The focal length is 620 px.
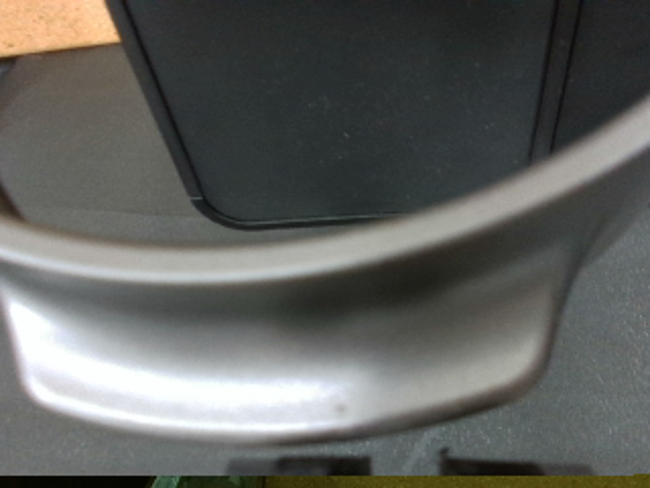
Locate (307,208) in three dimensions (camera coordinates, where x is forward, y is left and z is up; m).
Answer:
(0.219, 0.010, 0.012)

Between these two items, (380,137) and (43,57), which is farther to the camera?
(43,57)

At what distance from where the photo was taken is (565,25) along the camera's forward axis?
0.163 m

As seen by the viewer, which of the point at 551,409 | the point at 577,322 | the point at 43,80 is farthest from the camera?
the point at 43,80

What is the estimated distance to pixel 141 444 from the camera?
0.934 ft

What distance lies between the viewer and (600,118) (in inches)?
7.29

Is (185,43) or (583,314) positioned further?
(583,314)

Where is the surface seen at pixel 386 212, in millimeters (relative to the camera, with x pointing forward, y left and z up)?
(219, -18, 11)

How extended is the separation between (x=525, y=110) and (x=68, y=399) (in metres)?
0.157

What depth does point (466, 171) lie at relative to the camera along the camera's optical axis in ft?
0.666

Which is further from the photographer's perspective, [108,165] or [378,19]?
[108,165]

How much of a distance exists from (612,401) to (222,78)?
8.41 inches

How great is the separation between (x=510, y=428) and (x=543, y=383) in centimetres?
2.8

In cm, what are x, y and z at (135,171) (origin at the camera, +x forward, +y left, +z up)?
(41.0, 13.2, 4.7)

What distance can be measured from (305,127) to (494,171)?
6.3 centimetres

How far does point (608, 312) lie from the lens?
0.992 feet

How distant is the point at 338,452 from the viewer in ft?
0.862

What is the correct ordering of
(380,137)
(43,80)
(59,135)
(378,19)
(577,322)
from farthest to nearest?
1. (43,80)
2. (59,135)
3. (577,322)
4. (380,137)
5. (378,19)

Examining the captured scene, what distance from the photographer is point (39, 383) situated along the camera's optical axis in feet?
0.202

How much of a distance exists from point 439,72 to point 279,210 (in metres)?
0.076

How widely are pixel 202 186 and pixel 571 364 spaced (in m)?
0.184

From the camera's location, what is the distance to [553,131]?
0.620 ft

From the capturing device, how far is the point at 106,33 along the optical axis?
0.513 m
